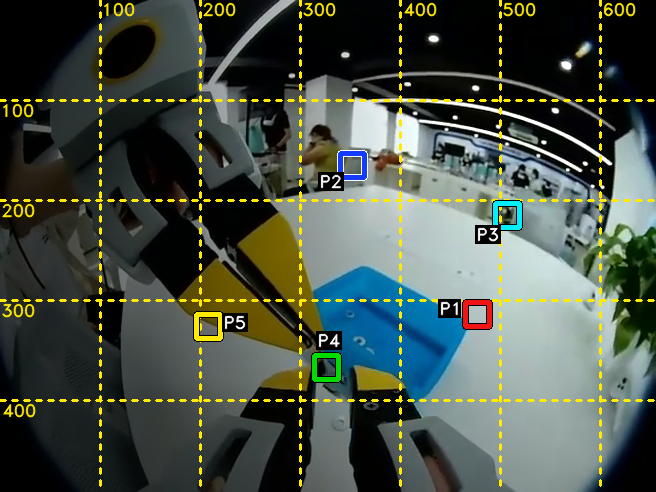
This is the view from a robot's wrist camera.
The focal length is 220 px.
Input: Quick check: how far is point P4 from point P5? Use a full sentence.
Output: In the real scene, point P4 and point P5 are separated by 235 millimetres, point to point.
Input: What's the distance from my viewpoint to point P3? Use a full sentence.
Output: The distance between the lens and point P3 is 3281 millimetres.
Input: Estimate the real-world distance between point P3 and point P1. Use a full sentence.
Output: The Euclidean distance from point P3 to point P1 measures 4625 millimetres.
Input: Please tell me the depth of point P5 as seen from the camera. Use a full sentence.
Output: Looking through the camera, point P5 is about 254 millimetres away.
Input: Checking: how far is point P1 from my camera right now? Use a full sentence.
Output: From where the picture was taken, point P1 is about 293 millimetres away.
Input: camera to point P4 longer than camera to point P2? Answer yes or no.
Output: No.
